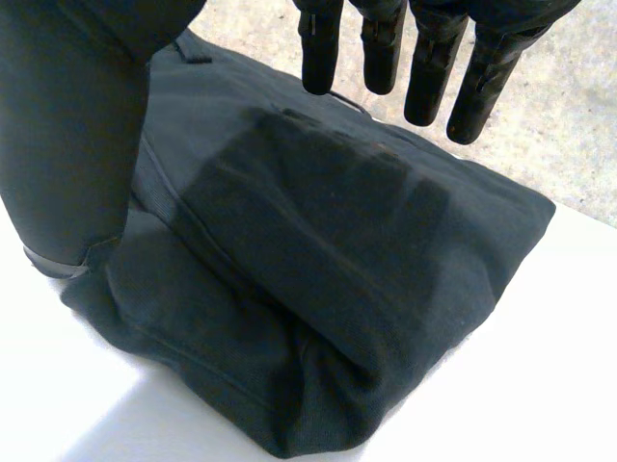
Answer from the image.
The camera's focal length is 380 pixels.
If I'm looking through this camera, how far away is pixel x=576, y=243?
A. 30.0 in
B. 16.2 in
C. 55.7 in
B.
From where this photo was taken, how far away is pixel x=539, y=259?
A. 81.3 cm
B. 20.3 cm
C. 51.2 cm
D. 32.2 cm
D.
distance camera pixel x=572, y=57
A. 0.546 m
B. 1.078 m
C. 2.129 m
A.
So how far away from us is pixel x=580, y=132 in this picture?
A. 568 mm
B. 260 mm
A.
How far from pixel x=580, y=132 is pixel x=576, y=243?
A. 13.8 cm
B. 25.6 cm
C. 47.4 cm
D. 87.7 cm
B.
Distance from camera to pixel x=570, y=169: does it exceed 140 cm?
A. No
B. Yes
A.
